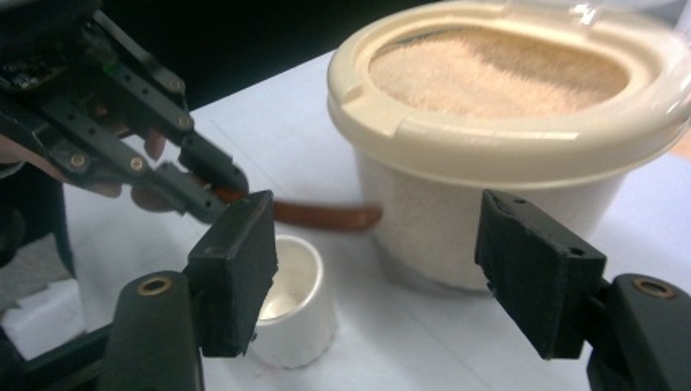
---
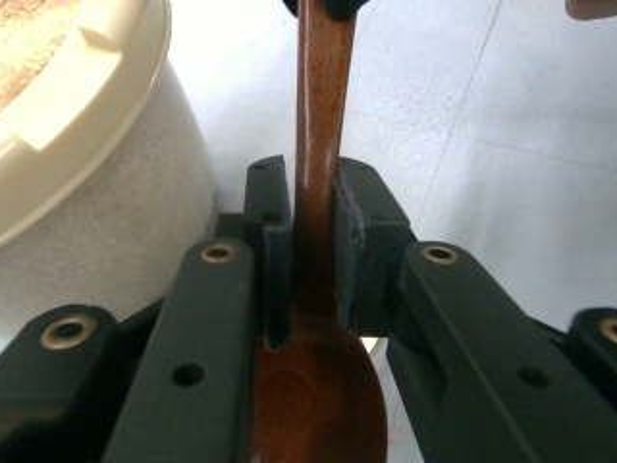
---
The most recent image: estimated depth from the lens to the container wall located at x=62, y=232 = 0.147m.
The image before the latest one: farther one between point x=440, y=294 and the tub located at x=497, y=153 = Point x=440, y=294.
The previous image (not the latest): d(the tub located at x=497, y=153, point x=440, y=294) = 0.146m.
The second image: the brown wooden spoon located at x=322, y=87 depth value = 0.096m.
